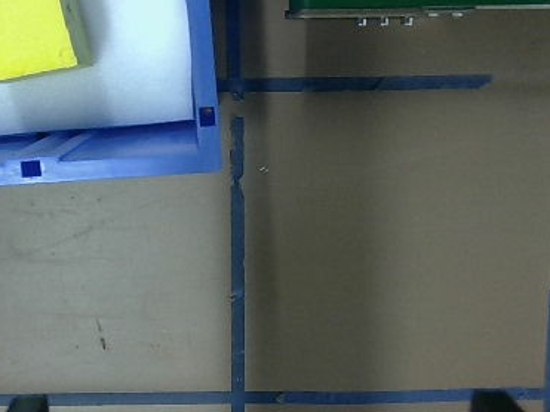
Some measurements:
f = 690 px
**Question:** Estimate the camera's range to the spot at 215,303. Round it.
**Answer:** 52 centimetres or so.

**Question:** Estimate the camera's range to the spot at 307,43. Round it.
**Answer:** 49 centimetres or so.

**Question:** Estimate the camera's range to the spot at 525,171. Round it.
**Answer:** 52 centimetres or so.

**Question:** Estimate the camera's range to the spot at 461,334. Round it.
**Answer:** 54 centimetres or so.

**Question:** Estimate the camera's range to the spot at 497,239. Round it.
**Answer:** 53 centimetres or so.

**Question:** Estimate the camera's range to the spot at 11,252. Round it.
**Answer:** 50 centimetres or so.

